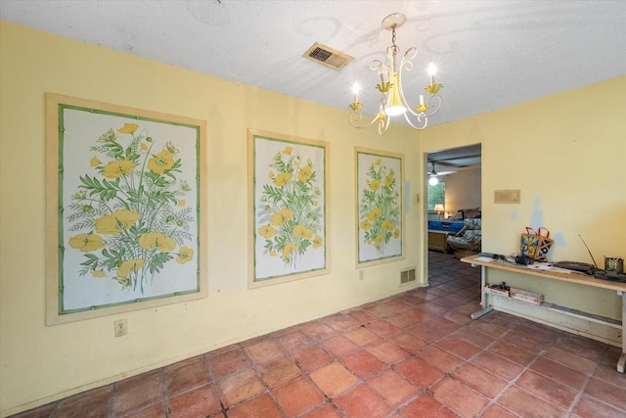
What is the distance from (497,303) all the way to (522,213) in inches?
45.7

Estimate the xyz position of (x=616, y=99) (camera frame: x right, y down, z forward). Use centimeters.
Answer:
(282, -102, 230)

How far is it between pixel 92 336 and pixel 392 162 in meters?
3.64

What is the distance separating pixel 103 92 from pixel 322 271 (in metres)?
2.55

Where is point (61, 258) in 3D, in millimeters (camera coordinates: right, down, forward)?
(-1759, 348, 1731)

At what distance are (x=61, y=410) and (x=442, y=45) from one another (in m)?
3.64

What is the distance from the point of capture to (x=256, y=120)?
8.18ft

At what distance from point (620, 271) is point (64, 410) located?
14.6ft

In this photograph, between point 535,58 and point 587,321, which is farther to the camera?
point 587,321

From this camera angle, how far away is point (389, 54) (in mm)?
1614

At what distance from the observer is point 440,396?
66.7 inches

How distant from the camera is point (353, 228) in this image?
3172 millimetres

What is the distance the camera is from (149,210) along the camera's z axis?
201 centimetres

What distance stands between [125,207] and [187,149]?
660 mm

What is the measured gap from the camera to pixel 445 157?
5.95 meters

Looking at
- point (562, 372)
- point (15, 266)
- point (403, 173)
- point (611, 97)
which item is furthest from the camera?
point (403, 173)

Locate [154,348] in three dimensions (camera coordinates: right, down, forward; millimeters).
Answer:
(-1299, 1135, 2025)

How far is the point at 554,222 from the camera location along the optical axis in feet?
8.86

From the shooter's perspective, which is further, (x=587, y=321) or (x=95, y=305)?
(x=587, y=321)

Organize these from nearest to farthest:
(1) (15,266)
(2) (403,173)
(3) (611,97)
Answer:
(1) (15,266)
(3) (611,97)
(2) (403,173)

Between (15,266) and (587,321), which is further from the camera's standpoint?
(587,321)

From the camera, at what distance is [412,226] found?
381cm

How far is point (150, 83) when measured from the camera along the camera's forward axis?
2.02 m
